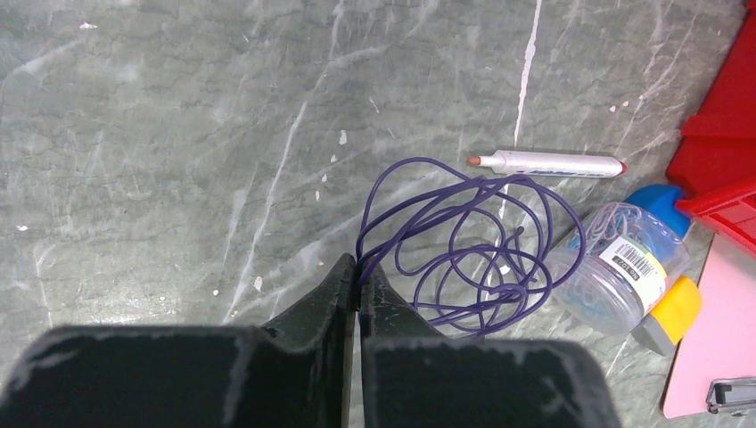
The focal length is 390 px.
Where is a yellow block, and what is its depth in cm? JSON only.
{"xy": [669, 312], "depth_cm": 26.7}
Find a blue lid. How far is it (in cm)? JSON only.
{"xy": [661, 204], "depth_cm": 24.3}
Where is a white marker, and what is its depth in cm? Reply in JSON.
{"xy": [547, 162], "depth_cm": 21.8}
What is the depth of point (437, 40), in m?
0.19
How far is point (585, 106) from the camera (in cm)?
23.1
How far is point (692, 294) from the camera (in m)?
0.27
